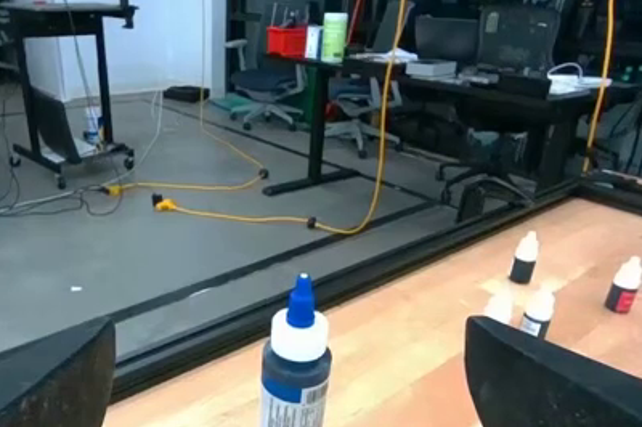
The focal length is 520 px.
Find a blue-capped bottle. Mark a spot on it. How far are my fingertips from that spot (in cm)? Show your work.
Where the fingertips would meet: pixel (293, 343), depth: about 11.0 cm
Blue-capped bottle: pixel (296, 353), depth: about 24.4 cm
Ahead = object depth - fingertip depth = 24.4 - 11.0 = 13.4 cm
Right of the fingertips: about 1.4 cm
Down from the fingertips: about 2.8 cm
Total distance = sqrt(ahead^2 + right^2 + down^2) = sqrt(13.4^2 + 1.4^2 + 2.8^2) = 13.8 cm
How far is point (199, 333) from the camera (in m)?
0.38
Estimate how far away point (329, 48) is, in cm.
245.3
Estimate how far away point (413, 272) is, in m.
0.50
